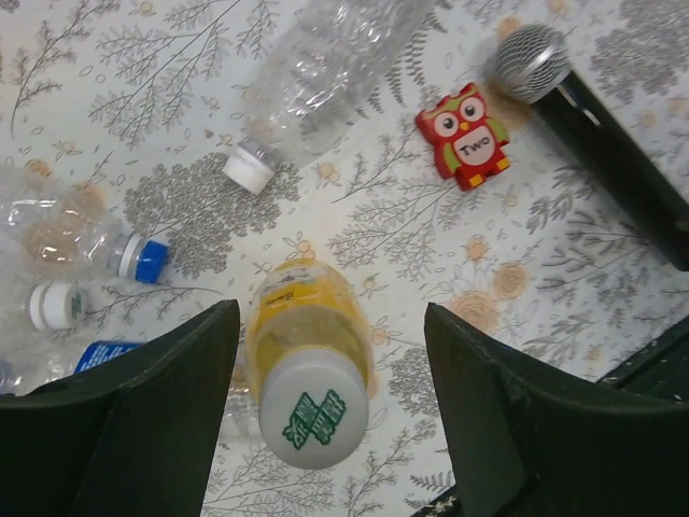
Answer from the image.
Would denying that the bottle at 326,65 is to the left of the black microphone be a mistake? yes
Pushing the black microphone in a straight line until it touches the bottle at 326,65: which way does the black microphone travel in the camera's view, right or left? left
